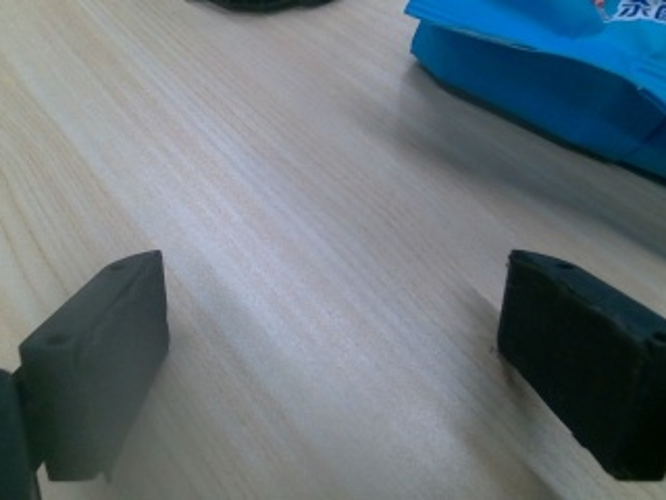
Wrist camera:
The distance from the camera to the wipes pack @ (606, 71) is 102 mm.
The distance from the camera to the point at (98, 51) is 148 mm.
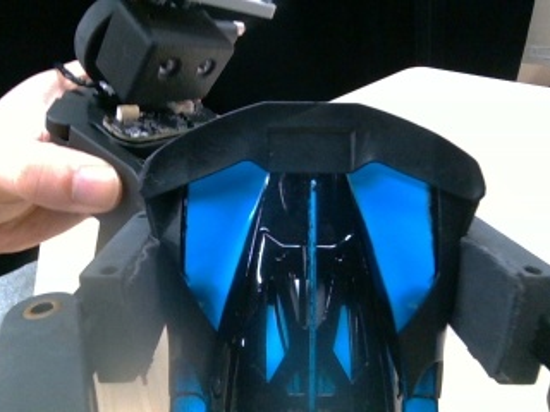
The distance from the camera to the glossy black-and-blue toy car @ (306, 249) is 76 mm.
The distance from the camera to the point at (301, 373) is 78 mm.
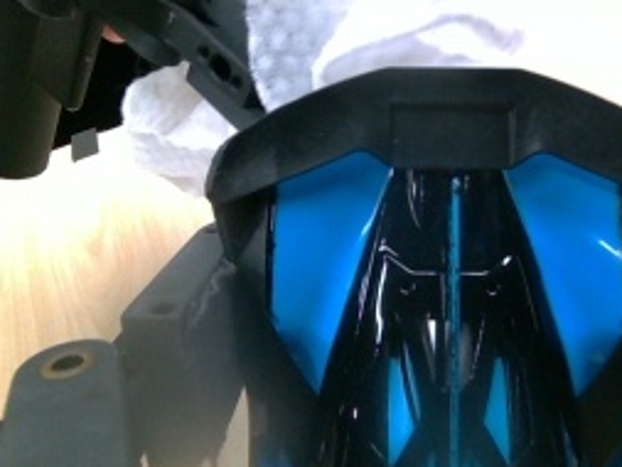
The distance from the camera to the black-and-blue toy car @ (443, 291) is 74 mm.
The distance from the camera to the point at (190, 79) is 113 mm.
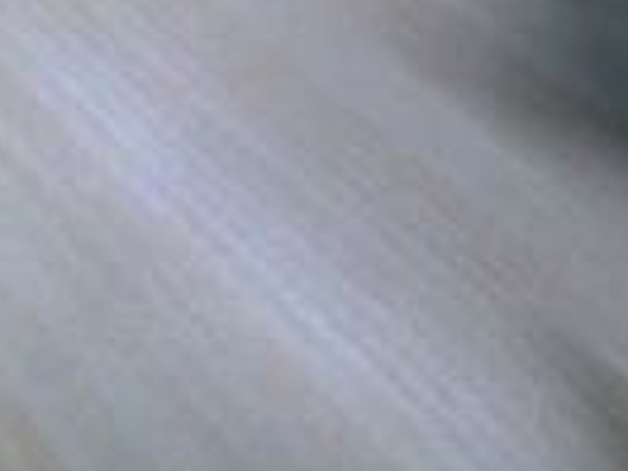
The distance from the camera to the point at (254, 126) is 140 mm.
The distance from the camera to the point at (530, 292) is 127 mm.
